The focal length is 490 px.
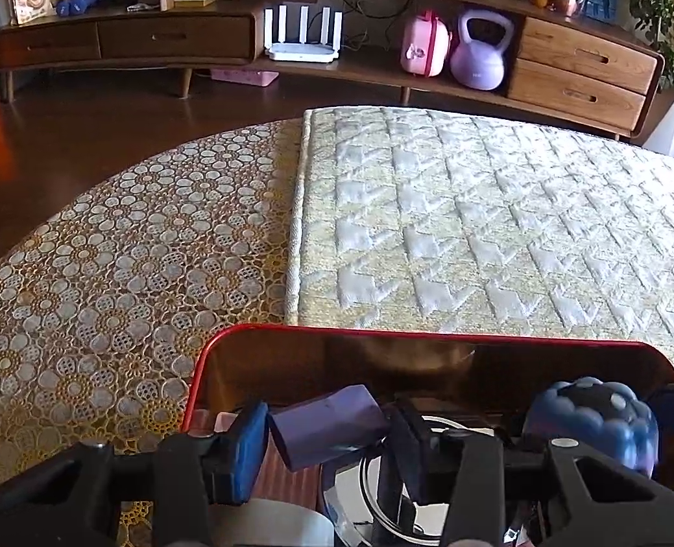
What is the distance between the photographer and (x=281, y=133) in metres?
0.41

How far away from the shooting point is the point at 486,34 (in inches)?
54.49

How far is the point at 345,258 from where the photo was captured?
0.932 ft

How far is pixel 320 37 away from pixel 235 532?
168.8 cm

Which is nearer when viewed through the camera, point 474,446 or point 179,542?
point 179,542

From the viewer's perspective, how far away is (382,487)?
150 millimetres

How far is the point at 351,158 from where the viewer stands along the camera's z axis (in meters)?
0.36

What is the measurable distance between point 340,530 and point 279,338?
0.07 meters

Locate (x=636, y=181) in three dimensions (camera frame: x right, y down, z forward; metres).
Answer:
(0.299, -0.094, 0.413)

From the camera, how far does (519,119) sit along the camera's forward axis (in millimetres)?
1505

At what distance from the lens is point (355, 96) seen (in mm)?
1668

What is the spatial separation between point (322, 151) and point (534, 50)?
1.30 meters

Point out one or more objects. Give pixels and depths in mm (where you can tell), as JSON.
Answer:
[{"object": "round metal lid", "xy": [434, 520]}, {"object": "blue-purple knobbly toy", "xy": [594, 422], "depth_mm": 122}, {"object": "purple kettlebell", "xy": [479, 50], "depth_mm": 1375}, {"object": "small purple block", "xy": [327, 434], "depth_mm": 136}, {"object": "quilted mat", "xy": [527, 231], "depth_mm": 323}, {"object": "red tin box", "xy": [464, 334]}]

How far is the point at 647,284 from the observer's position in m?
0.29

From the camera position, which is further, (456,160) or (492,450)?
(456,160)

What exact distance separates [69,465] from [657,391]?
0.19 m

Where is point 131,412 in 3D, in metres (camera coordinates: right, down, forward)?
(-0.093, 0.062, 0.200)

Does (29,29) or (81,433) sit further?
(29,29)
